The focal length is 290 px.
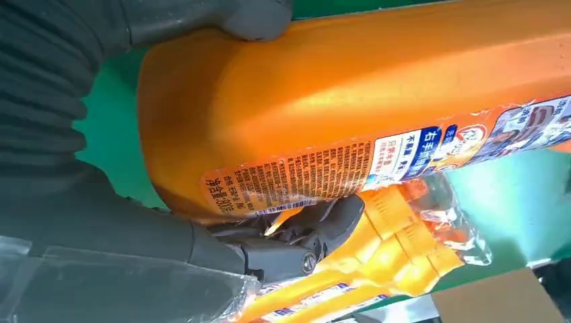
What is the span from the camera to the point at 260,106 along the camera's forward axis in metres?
0.09

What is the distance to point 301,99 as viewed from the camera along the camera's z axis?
92 mm

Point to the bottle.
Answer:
(350, 114)

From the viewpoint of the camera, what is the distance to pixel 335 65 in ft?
0.31

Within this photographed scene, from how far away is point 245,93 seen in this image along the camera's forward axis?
0.09 m

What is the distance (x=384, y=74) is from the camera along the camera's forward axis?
95 millimetres

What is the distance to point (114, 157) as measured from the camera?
0.17 metres
